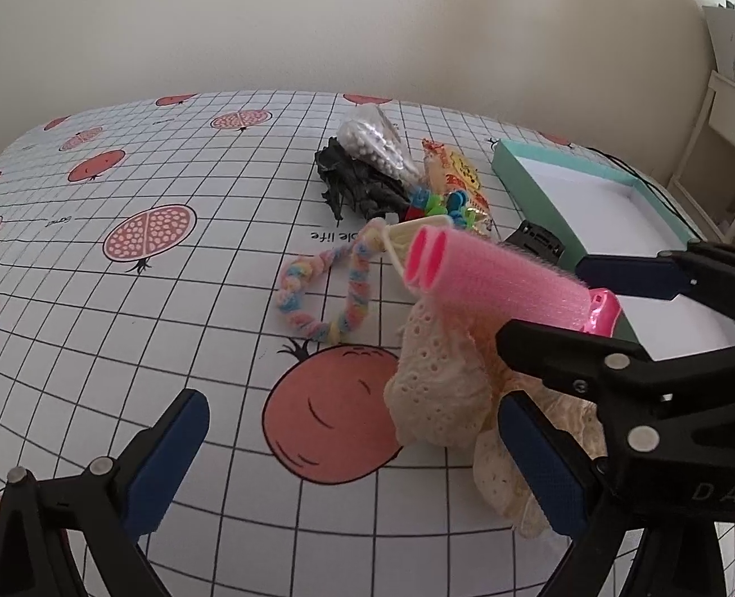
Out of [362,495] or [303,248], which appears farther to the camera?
[303,248]

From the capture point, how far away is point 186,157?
0.904ft

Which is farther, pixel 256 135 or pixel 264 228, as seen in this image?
pixel 256 135

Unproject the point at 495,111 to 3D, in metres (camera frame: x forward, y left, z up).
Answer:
(0.475, -0.211, 0.302)

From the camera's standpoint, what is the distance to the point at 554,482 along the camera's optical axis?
0.069 meters

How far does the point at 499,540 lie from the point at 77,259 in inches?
11.55

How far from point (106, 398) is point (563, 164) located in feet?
1.431

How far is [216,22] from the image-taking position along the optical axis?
1.218 feet

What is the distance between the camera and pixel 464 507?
0.384ft

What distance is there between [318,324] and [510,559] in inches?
5.58

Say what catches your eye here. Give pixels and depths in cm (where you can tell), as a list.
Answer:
- pastel hair tie (319, 290)
- clip (499, 279): 10.5 cm
- lace (442, 392)

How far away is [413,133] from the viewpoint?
1.145 feet

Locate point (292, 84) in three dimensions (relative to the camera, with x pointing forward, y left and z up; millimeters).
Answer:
(460, 115, 338)

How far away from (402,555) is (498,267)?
0.360 feet

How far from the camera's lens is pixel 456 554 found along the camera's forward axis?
104mm

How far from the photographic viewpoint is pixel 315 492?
0.383ft

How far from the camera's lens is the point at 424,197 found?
186mm
